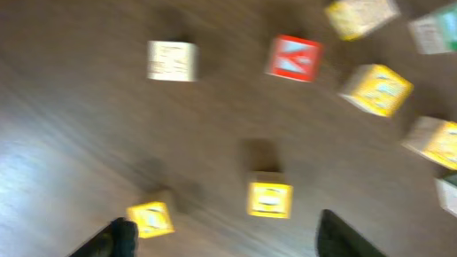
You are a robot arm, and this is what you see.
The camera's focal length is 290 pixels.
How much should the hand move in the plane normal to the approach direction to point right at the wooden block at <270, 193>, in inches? 1.8 inches to the right, 3.2 inches down
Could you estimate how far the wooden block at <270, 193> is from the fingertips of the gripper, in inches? 6.1 inches
